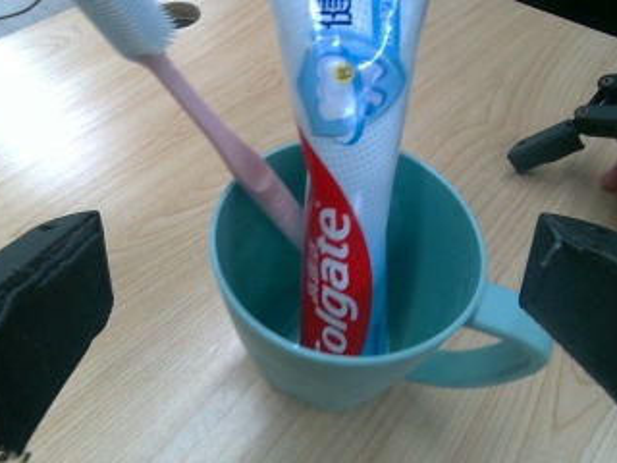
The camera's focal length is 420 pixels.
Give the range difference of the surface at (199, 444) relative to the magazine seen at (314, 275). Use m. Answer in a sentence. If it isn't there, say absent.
absent
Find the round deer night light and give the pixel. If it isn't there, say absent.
absent
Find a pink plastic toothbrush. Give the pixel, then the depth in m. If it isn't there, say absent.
(199, 107), 0.121 metres
